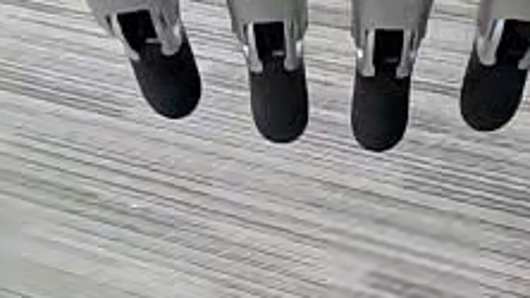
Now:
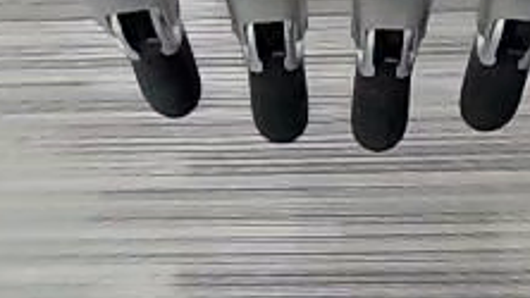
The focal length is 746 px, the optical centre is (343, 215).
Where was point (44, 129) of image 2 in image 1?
hidden
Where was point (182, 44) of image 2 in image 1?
on the gripper
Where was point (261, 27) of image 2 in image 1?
on the gripper
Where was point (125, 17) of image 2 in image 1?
on the gripper
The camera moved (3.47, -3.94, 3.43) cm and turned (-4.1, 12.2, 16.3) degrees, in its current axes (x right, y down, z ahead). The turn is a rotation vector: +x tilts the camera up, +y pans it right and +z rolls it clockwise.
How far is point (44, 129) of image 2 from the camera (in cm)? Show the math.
In image 1: hidden, so can't triangulate
Depth ~ 76.0 cm
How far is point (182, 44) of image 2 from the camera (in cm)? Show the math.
In image 1: it moves with the camera, so can't triangulate
Depth ~ 15.4 cm
